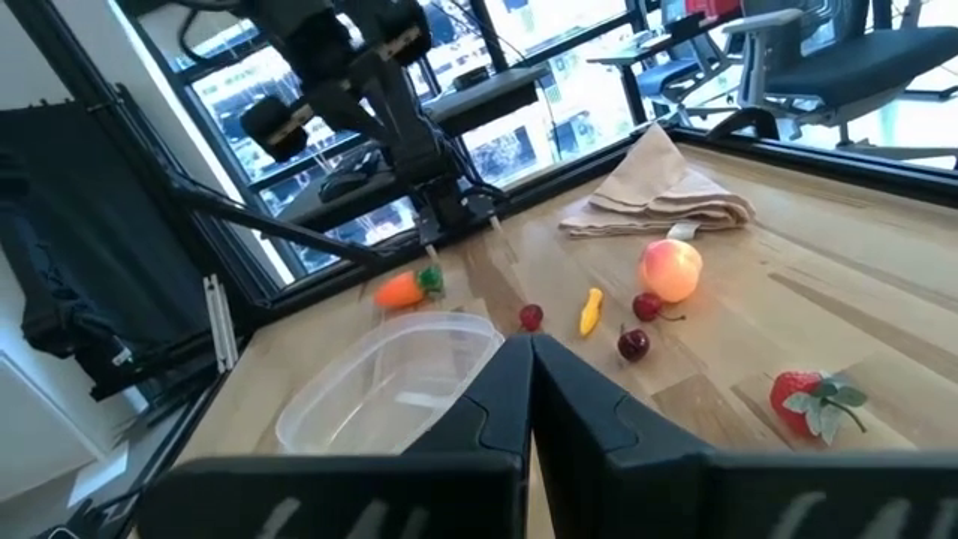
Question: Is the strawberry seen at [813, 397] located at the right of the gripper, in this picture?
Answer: yes

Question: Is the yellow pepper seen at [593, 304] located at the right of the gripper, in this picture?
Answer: yes

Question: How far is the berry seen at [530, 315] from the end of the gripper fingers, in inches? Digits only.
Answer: 13.3

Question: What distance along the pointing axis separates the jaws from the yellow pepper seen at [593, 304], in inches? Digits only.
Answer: 11.6

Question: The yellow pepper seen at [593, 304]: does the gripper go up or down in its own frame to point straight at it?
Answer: down

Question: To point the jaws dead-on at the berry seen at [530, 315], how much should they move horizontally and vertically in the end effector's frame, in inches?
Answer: right by 1.2, then down by 5.4

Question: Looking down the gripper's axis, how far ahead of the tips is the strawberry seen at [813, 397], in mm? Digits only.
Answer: 109

